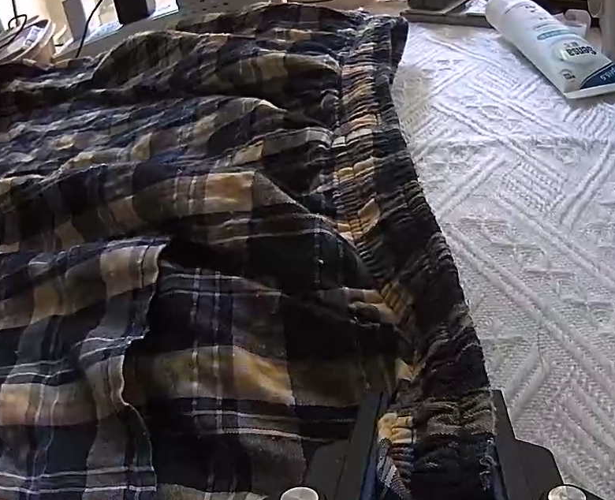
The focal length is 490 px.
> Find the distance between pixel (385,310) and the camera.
5.3 inches
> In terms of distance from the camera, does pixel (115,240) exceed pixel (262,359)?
yes
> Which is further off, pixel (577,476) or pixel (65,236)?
pixel (65,236)
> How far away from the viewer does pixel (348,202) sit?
6.6 inches
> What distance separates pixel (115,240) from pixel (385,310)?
3.9 inches
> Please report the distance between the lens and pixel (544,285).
5.9 inches
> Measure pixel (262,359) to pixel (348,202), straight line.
2.6 inches
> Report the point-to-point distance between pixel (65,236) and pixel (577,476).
8.3 inches
